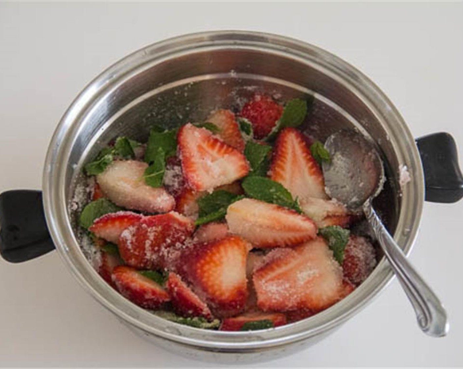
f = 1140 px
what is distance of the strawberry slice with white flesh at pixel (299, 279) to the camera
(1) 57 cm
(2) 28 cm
(1)

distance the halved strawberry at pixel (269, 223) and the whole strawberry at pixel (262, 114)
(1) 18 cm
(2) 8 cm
(2)

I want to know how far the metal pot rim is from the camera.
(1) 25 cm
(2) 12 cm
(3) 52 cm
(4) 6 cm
(3)

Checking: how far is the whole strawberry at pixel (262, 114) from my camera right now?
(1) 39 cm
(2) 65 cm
(2)

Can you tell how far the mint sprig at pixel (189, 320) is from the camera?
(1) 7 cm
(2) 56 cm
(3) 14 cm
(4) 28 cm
(2)

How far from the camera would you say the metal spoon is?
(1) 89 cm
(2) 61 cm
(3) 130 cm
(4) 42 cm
(2)

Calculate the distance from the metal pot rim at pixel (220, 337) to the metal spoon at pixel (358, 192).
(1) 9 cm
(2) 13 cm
(2)

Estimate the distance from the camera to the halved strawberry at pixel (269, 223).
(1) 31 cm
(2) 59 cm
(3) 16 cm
(2)

